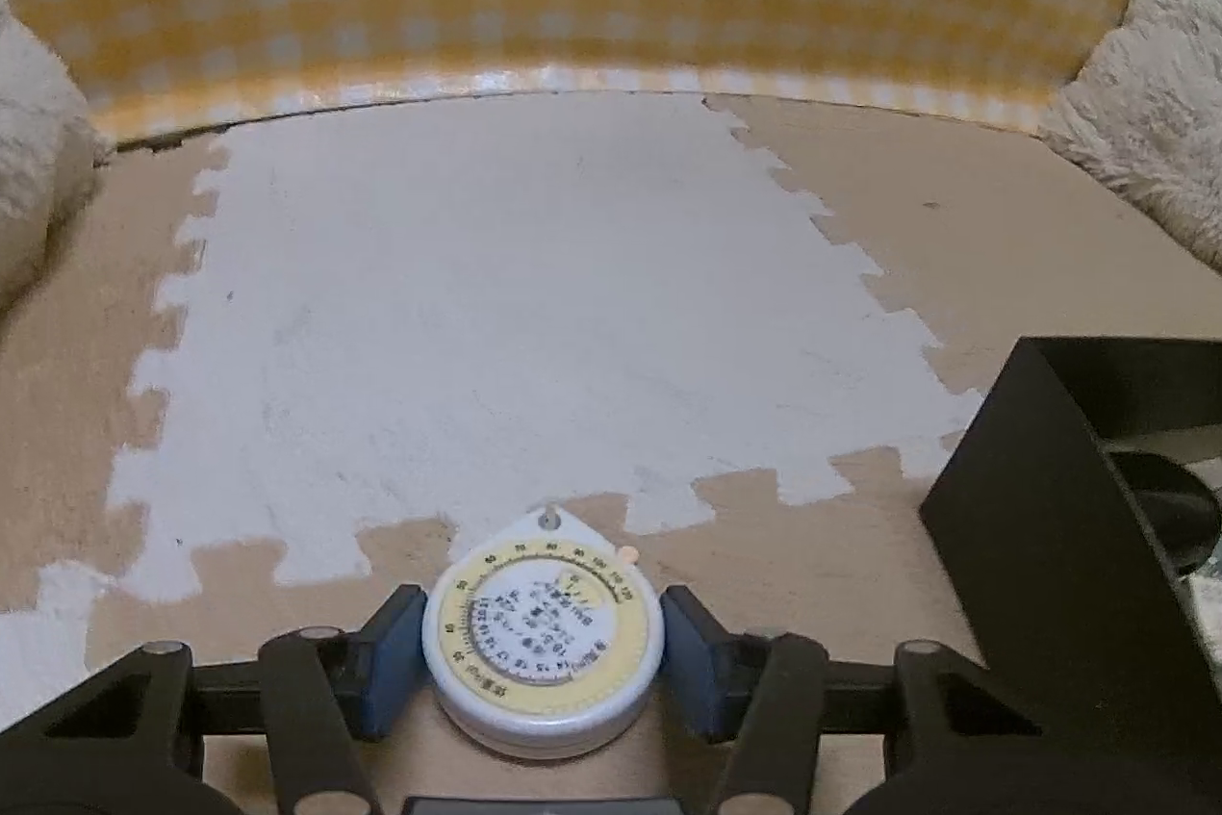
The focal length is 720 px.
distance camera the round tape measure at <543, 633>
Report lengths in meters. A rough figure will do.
0.14 meters
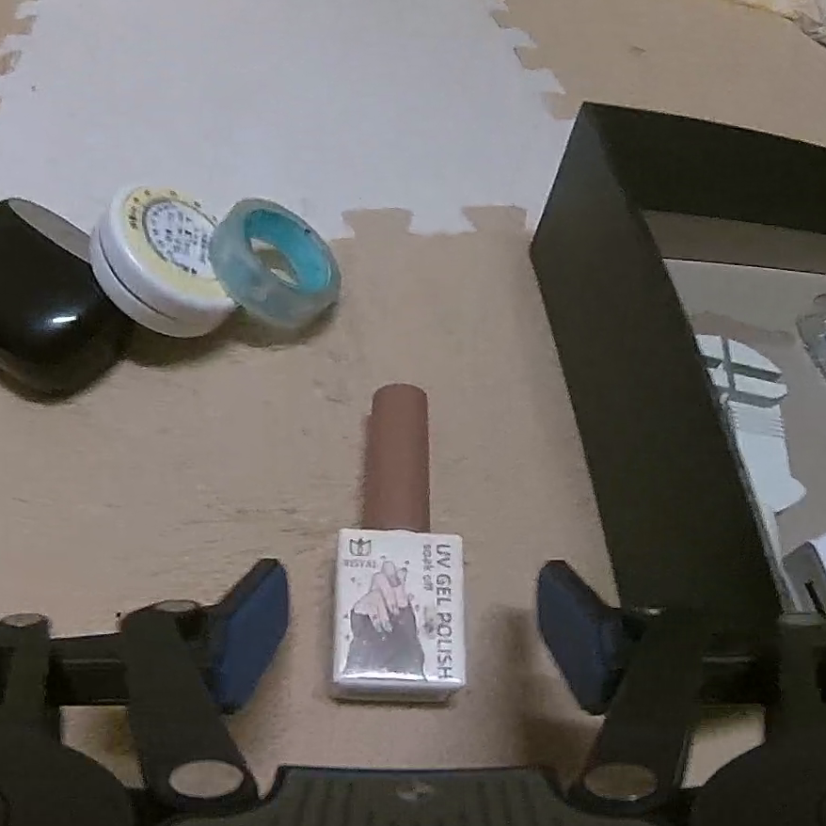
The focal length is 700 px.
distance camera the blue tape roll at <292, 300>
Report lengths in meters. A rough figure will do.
0.21 meters
